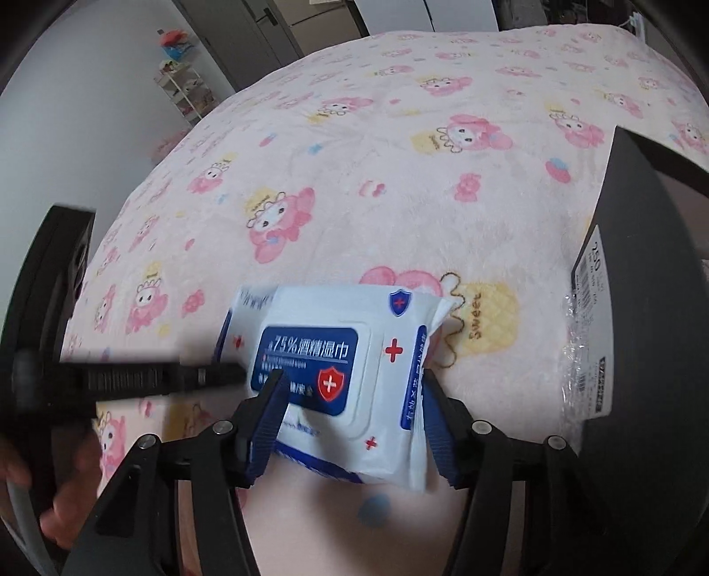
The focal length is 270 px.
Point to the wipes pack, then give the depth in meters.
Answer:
[350,368], 0.122 meters

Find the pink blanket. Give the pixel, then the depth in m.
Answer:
(399, 155), 0.224 m

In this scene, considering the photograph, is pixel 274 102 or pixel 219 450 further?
pixel 274 102

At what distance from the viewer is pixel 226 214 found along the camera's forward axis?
279mm

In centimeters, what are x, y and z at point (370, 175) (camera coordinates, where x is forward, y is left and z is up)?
(22.2, -1.7, 11.2)

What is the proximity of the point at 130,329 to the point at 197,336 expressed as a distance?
14.0 centimetres

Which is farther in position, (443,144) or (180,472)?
(443,144)

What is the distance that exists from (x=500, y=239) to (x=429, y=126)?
168 mm

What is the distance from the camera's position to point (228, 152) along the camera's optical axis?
1.257 feet

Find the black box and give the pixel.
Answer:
[643,310]

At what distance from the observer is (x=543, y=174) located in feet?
0.534

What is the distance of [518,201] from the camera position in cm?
15.9

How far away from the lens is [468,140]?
0.207 metres

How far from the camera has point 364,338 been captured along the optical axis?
124 mm

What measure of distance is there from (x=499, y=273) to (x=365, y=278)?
8.3cm

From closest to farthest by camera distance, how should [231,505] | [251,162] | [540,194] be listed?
[231,505] → [540,194] → [251,162]

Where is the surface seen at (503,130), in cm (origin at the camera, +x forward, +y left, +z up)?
(20.1, -15.2, 17.3)

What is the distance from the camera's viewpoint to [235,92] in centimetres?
195.4

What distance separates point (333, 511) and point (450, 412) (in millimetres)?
86

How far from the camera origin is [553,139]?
0.177 m
